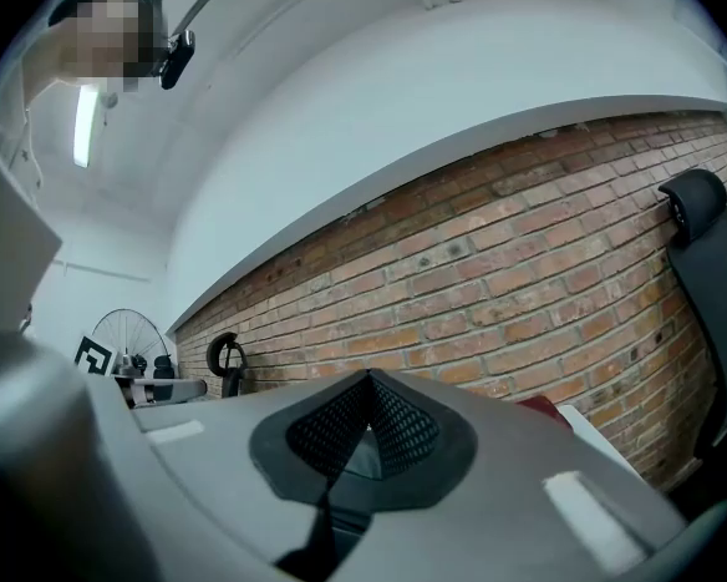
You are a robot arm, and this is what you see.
depth of the point at <462, 399>
Roughly is fine.
about 7 centimeters
Of the point at <497, 190> and the point at <463, 121>, which lies nearer to the camera?
the point at <463, 121>
How much distance separates the camera from the point at <512, 300>? Roughly is fine.
about 36 centimeters
what depth is the point at <379, 236> at
Roughly is fine.
about 55 centimeters
